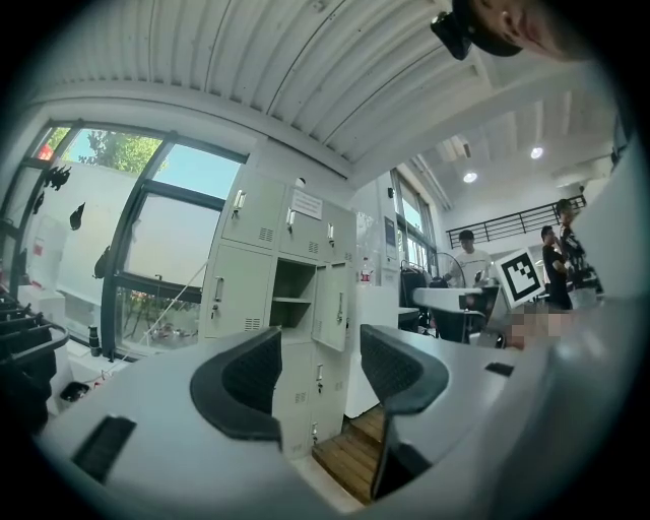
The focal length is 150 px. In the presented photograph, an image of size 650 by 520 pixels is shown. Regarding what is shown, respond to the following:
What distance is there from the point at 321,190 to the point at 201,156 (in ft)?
4.387

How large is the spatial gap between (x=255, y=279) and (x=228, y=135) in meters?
1.512

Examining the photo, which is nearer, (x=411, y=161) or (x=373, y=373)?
(x=373, y=373)

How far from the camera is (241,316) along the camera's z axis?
2.033 feet

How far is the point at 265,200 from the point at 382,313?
113.1 centimetres

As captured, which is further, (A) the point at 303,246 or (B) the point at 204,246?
(B) the point at 204,246

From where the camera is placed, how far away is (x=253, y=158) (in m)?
1.180

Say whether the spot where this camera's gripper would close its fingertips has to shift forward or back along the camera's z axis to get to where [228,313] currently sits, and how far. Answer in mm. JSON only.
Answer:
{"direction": "forward", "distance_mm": 480}

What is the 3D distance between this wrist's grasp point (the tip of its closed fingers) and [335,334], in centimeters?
64.2

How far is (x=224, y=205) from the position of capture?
2.132ft

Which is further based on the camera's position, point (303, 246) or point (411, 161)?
point (411, 161)

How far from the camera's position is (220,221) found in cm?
63.1

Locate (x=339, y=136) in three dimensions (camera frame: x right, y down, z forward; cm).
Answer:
(18.3, -138.4, 148.9)

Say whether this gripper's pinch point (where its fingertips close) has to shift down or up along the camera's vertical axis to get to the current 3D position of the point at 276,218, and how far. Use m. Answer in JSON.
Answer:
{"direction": "up", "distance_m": 0.262}

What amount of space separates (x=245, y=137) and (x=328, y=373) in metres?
2.092

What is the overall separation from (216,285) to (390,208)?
2.697 m

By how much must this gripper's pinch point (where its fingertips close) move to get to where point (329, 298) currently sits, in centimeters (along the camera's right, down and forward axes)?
(2.1, 15.6, 65.2)

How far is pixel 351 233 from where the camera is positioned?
113.3 cm

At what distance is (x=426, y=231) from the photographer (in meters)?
4.570

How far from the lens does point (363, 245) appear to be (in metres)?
1.292

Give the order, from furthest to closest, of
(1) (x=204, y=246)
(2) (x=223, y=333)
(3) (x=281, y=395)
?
(1) (x=204, y=246) → (3) (x=281, y=395) → (2) (x=223, y=333)

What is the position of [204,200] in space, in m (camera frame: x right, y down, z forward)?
(-1.059, -0.503, 1.118)

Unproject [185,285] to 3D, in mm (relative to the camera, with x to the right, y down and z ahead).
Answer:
(-1056, 222, 926)

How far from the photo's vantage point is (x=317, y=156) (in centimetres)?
159.4

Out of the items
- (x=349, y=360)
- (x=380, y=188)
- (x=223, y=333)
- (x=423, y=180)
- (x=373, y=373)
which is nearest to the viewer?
(x=373, y=373)

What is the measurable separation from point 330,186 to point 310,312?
4.759 ft

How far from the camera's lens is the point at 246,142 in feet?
4.067
